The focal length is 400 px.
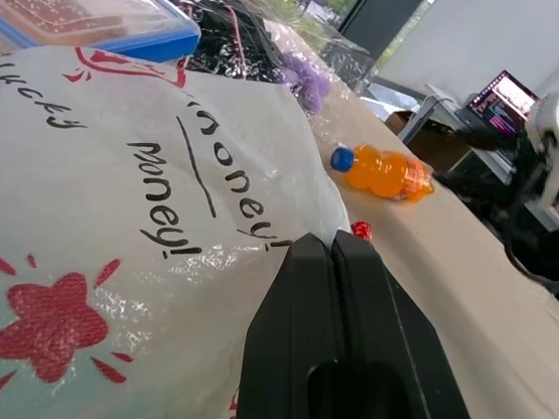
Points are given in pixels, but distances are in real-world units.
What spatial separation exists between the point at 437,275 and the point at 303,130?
36.2 cm

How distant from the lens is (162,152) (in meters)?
0.124

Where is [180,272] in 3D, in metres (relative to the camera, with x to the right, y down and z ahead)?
(-0.025, 0.016, 0.100)

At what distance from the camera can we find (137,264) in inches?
3.83

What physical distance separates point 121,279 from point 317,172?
63 mm

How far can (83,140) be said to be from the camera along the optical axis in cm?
11.8

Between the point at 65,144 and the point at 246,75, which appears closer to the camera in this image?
the point at 65,144

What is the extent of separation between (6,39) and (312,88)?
379 millimetres

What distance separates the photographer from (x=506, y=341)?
1.376 feet

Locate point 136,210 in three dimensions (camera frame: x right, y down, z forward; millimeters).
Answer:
(-38, 0, 107)

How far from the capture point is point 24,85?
13.0 cm

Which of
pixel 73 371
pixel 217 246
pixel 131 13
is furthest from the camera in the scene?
pixel 131 13

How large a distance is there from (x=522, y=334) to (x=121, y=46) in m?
0.503

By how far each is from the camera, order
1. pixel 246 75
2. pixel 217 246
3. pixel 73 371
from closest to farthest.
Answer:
1. pixel 73 371
2. pixel 217 246
3. pixel 246 75

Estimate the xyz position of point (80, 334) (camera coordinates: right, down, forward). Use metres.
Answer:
(-0.044, 0.027, 0.086)

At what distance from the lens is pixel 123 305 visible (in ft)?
0.300

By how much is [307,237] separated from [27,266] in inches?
2.52

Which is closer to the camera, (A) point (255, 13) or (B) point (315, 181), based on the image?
(B) point (315, 181)

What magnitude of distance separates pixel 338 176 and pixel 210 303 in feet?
1.278

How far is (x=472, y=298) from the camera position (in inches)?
17.52

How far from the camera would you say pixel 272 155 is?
127 millimetres

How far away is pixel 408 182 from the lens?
46.2 centimetres

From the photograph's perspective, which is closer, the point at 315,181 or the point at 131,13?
the point at 315,181
